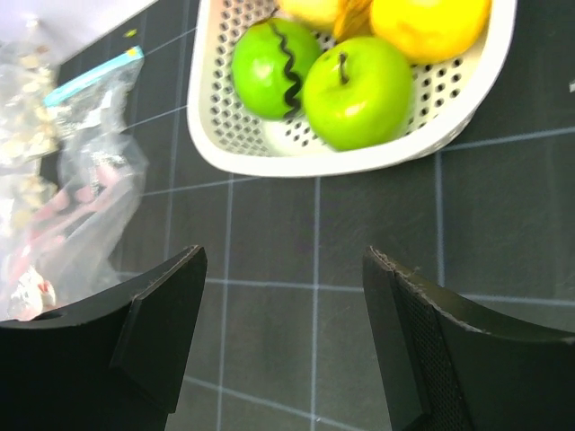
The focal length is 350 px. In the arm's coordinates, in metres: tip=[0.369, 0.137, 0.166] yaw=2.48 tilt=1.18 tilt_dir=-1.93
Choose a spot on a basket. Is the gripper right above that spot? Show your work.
Basket: pixel (243, 144)
Spot straight below the gripper: (398, 273)
Offset right in the picture: about -0.118 m
Offset up in the picture: about 0.115 m
Picture right, in the arm's axes = (cos(yaw), sin(yaw)) = (cos(2.48), sin(2.48)) = (-0.789, 0.614)
Picture up, in the arm's axes = (-sin(yaw), cos(yaw)) = (-0.614, -0.789)
Move = offset right * picture right + offset up * picture up = -0.118 * (-0.789, 0.614) + 0.115 * (-0.614, -0.789) = (0.022, -0.163) m
Goal = tip + move = (0.369, 0.137) + (0.022, -0.163) = (0.391, -0.026) m
Distance to move = sqrt(0.022^2 + (-0.163)^2) = 0.164 m
Lined up (within 0.02 m)? 0.164 >= 0.02, so no
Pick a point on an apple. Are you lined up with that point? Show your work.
Apple: pixel (358, 87)
Spot straight below the gripper: (398, 273)
Offset right in the picture: about 0.006 m (as if seen from straight overhead; perspective puts the point's pixel left of the landing spot)
Offset up in the picture: about 0.115 m
Picture right, in the arm's axes = (cos(yaw), sin(yaw)) = (cos(2.48), sin(2.48)) = (-0.789, 0.614)
Picture up, in the arm's axes = (-sin(yaw), cos(yaw)) = (-0.614, -0.789)
Move = offset right * picture right + offset up * picture up = 0.006 * (-0.789, 0.614) + 0.115 * (-0.614, -0.789) = (-0.075, -0.087) m
Goal = tip + move = (0.369, 0.137) + (-0.075, -0.087) = (0.294, 0.050) m
Distance to move = sqrt((-0.075)^2 + (-0.087)^2) = 0.115 m
Lined up (within 0.02 m)? 0.115 >= 0.02, so no
